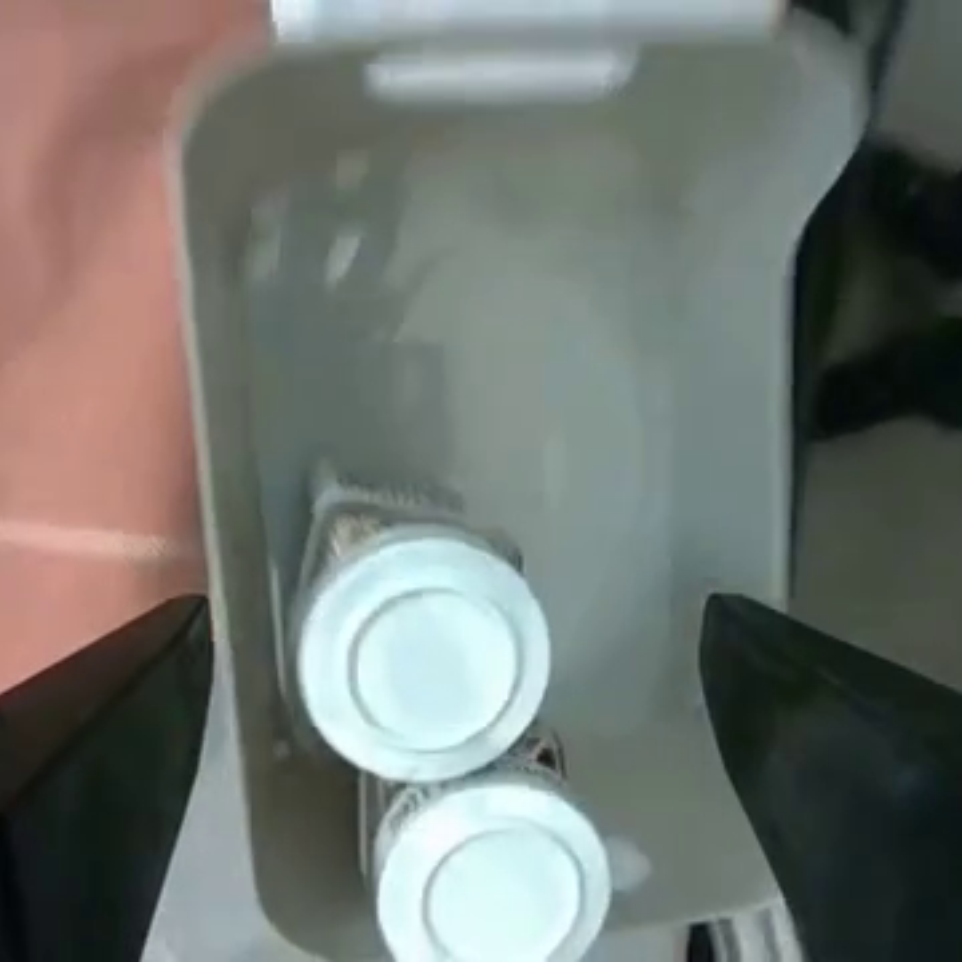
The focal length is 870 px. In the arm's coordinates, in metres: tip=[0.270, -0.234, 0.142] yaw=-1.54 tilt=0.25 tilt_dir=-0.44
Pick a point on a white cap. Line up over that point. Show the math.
White cap: at (423, 642)
Going straight down, the gripper lands at: (409, 556)
Offset right in the image ~ 0.003 m
Offset up in the image ~ -0.015 m
Image right, in the arm's axes = (cos(yaw), sin(yaw)) = (cos(-1.54), sin(-1.54)) = (0.031, -1.000)
Image up, in the arm's axes = (-sin(yaw), cos(yaw)) = (1.000, 0.031)
Move = offset right * image right + offset up * image up = 0.003 * (0.031, -1.000) + (-0.015) * (1.000, 0.031) = (-0.015, -0.003) m
Target = tip + move = (0.270, -0.234) + (-0.015, -0.003) = (0.255, -0.237) m
Length of the move = sqrt((-0.015)**2 + (-0.003)**2) = 0.015 m
Lined up before moving (within 0.02 m)? 0.015 < 0.02, so yes
